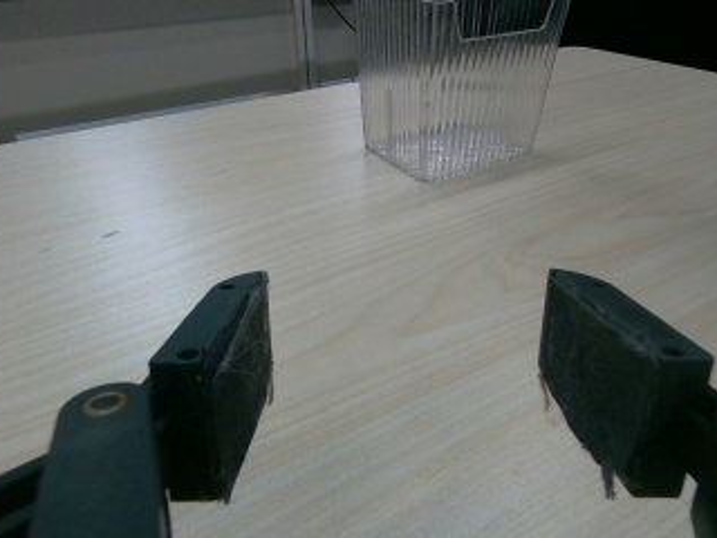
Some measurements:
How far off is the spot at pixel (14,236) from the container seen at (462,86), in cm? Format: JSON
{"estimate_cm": 26.4}

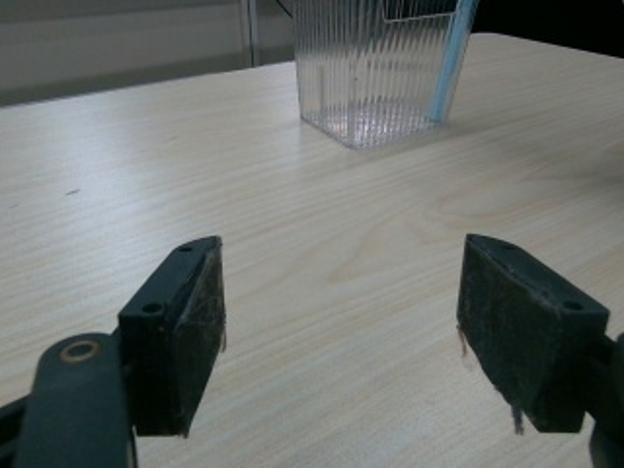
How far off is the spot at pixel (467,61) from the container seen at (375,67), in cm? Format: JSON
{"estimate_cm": 29.0}

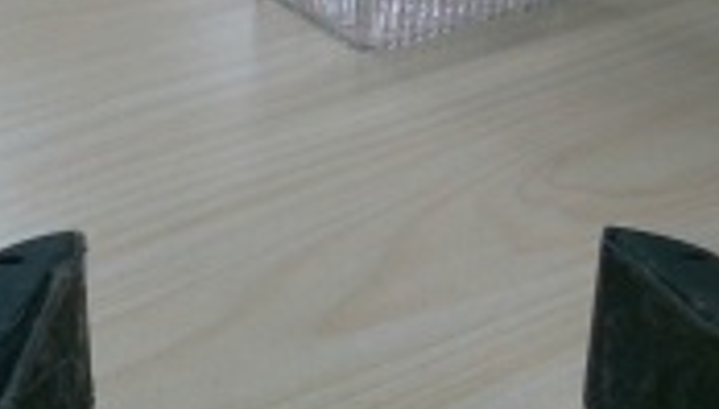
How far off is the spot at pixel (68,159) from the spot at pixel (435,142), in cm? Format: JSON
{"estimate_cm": 10.5}

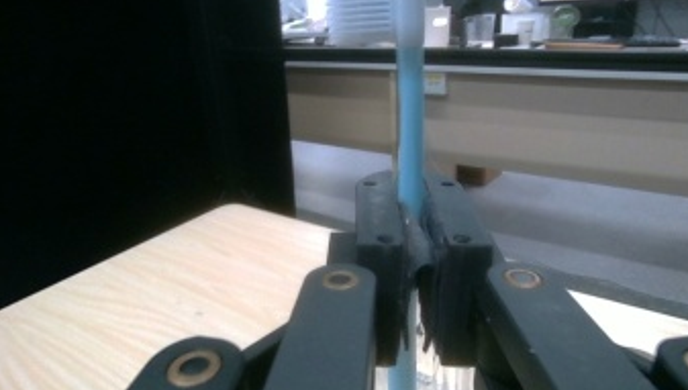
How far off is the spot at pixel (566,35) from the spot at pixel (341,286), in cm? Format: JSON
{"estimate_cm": 175.5}

